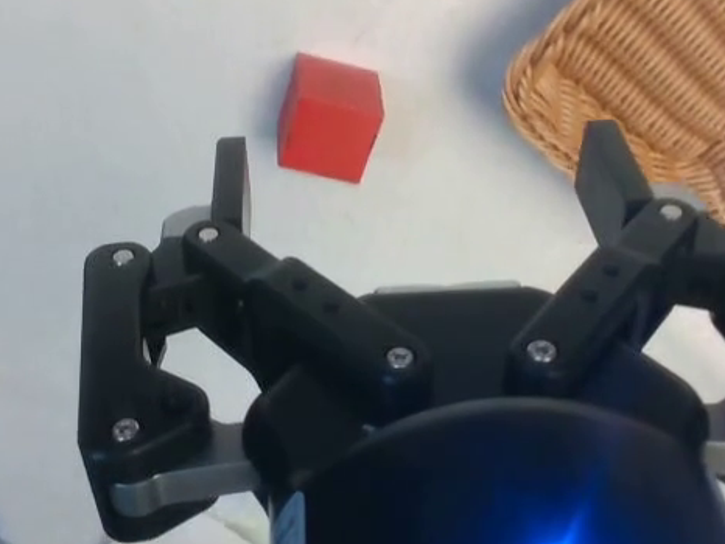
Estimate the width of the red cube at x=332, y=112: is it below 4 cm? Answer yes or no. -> no
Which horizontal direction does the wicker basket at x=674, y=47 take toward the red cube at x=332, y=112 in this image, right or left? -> left
